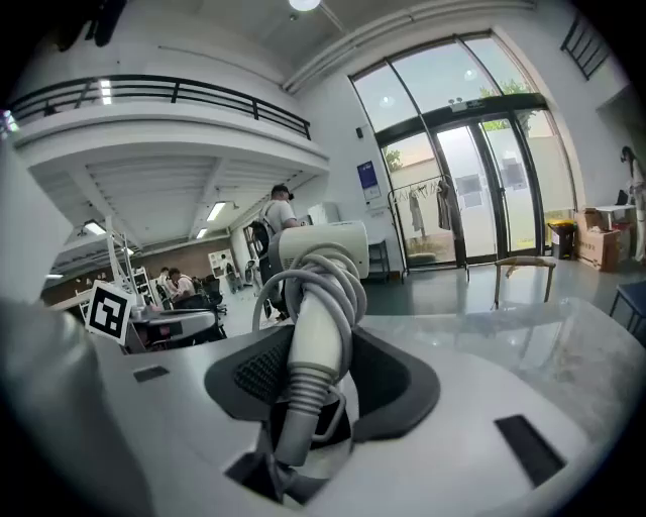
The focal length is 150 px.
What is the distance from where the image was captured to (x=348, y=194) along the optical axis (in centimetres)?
269.0

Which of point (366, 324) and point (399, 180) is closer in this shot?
point (366, 324)

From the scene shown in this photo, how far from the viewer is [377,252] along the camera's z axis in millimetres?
2502

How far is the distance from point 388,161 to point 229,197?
3.449m

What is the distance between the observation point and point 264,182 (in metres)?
3.048

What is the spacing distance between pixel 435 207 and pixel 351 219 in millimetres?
1458

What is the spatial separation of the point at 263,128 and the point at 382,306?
2.765 metres

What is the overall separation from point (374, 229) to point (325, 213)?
92.5cm

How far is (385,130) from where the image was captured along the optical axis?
2.152m

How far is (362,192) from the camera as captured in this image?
253.4 centimetres

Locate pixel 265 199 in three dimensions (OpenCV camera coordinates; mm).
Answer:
(-1648, -1528, 3931)

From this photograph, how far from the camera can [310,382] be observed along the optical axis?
0.240 ft

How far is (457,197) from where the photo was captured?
184.5 centimetres

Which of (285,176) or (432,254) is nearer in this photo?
(432,254)

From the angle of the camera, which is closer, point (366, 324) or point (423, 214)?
point (366, 324)

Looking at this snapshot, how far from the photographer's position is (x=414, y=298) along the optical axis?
1761mm

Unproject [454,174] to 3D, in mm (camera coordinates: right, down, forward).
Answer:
(2048, -1269, 1801)

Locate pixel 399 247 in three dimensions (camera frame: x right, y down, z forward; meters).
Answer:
(1.243, -0.108, 2.402)

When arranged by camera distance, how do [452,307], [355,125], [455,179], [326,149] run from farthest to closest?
[326,149] → [355,125] → [455,179] → [452,307]

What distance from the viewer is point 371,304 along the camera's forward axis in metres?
1.952

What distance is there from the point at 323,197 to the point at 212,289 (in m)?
3.422

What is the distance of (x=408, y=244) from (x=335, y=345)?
283.5 cm

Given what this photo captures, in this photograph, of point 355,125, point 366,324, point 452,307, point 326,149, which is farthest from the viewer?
point 326,149
